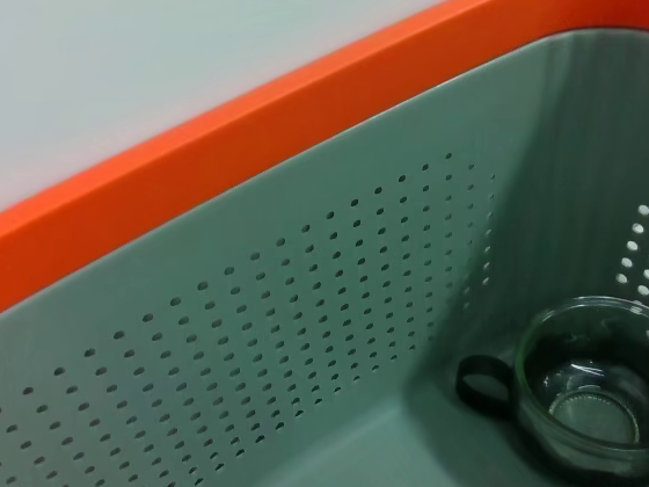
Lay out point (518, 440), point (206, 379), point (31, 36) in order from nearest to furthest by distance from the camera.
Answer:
point (31, 36) < point (206, 379) < point (518, 440)

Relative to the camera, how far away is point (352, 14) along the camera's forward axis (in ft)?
0.72

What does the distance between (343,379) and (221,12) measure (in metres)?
0.17

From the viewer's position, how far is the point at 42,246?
0.19 metres

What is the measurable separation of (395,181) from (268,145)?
0.193 feet

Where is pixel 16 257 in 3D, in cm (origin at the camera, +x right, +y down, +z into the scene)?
(-8.1, 0.4, 18.5)

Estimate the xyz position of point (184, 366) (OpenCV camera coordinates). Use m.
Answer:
(-0.049, 0.043, 0.246)

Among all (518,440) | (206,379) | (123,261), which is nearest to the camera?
(123,261)

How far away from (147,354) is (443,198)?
12.4 cm

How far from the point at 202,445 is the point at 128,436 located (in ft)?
0.12

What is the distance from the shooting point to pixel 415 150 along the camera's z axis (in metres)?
0.25

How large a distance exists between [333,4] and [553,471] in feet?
0.69

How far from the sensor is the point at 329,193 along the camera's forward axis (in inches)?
9.33

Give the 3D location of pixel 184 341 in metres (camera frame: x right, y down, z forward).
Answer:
(-0.048, 0.033, 0.239)

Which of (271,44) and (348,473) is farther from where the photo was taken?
(348,473)

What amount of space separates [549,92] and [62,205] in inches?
6.93

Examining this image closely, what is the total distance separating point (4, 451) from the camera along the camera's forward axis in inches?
8.62

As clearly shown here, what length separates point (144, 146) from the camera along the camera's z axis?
199mm

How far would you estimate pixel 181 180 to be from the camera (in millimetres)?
201

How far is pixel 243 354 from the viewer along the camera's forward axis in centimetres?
26.1

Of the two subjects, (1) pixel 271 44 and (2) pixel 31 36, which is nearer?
(2) pixel 31 36

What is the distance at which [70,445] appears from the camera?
0.23 m
